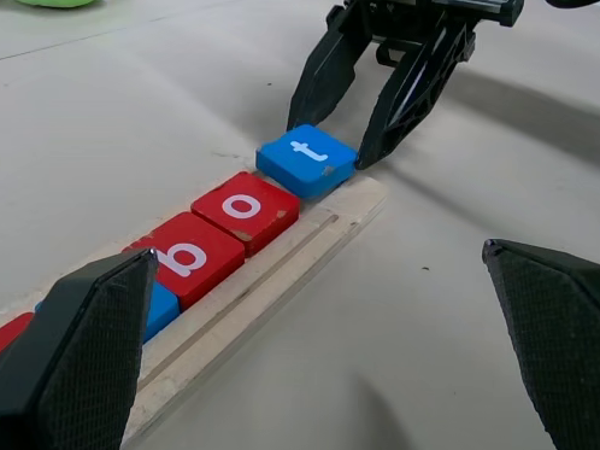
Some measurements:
Prompt: what depth is the point at (x=39, y=198) at
A: 11.2 cm B: 18.0 cm
Response: B

Prompt: The point at (x=207, y=59) further away than the point at (x=360, y=380)?
A: No B: Yes
Response: B

Prompt: So how far away from us is the point at (x=415, y=245) in this picture?
A: 9.1 cm B: 18.4 cm
Response: B

Prompt: Which is at less depth: the point at (x=328, y=140) or the point at (x=136, y=340)?
A: the point at (x=136, y=340) B: the point at (x=328, y=140)
Response: A

Prompt: From where this photo was taken, how far away is the point at (x=277, y=305)?
A: 57.4 cm B: 29.4 cm C: 15.1 cm D: 112.0 cm
Response: C

Prompt: How far would I have to move to get from the point at (x=415, y=245) to the point at (x=39, y=198) in a straight line?
A: 10.0 cm B: 14.7 cm
Response: B

Prompt: Length of the straight line joining the point at (x=207, y=59) and the point at (x=136, y=340)?
A: 10.7 cm B: 25.2 cm C: 38.6 cm D: 16.4 cm
Response: B

